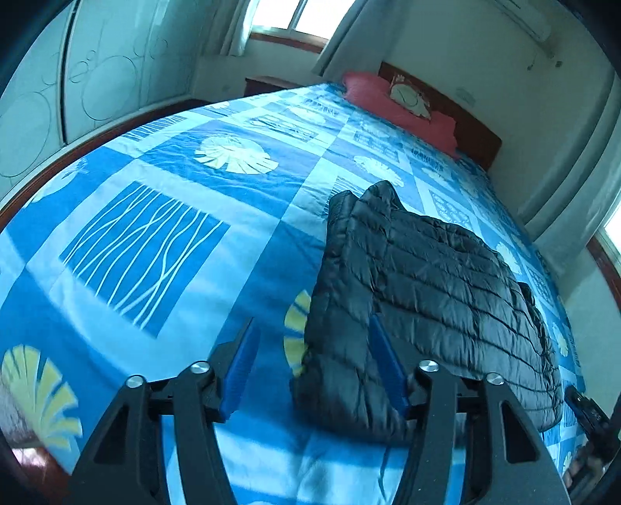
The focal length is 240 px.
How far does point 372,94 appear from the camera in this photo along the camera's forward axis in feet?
3.620

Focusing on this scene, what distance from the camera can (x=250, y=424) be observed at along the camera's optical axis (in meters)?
0.124

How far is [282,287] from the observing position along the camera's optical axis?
0.672 feet

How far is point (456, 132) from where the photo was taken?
131.1cm

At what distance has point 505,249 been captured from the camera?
56.6cm

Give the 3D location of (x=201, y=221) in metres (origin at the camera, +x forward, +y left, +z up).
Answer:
(0.215, 0.113, 0.039)

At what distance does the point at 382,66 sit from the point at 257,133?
147.2cm

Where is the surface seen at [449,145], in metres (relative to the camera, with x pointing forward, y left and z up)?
(1.156, -0.808, 0.690)

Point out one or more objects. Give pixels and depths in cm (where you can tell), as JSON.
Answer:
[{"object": "red pillow", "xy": [400, 109], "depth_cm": 110.9}, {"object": "black quilted puffer jacket", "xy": [427, 280], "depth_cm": 20.5}, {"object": "wooden headboard", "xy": [477, 136], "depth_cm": 128.0}, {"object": "white wardrobe", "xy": [97, 78]}, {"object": "blue patterned bed sheet", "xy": [155, 233], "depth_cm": 18.5}]

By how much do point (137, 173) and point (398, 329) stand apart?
0.331 m

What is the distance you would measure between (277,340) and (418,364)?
12.2 cm

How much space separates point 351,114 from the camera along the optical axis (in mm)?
858

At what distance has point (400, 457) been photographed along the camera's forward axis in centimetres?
12.9

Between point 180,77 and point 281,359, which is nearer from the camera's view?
point 281,359

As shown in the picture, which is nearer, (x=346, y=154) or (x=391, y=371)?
(x=391, y=371)

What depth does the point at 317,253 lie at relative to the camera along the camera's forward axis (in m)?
0.247

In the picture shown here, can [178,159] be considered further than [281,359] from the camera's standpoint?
Yes

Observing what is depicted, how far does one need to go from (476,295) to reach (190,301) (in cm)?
27.4
